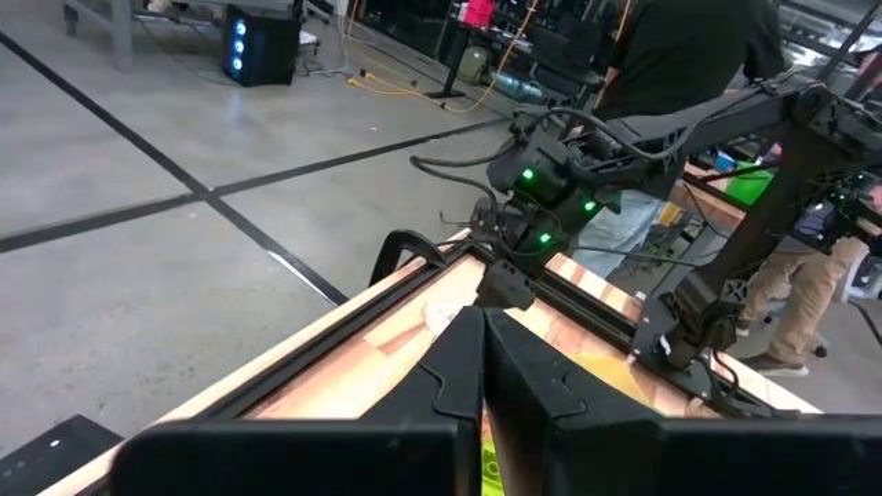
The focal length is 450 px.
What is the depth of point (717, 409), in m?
0.655
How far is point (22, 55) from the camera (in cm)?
255.7
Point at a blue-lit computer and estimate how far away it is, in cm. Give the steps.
Position in the image: (262, 40)
Edges: (223, 43), (296, 54)
Size in the image = sqrt((296 - 223)^2 + (54 - 43)^2) = 74 px
True size: about 52.9 cm
Depth = focal length * true size / size in the image = 450 * 52.9 / 74 = 321.7 cm
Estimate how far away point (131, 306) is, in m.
1.471
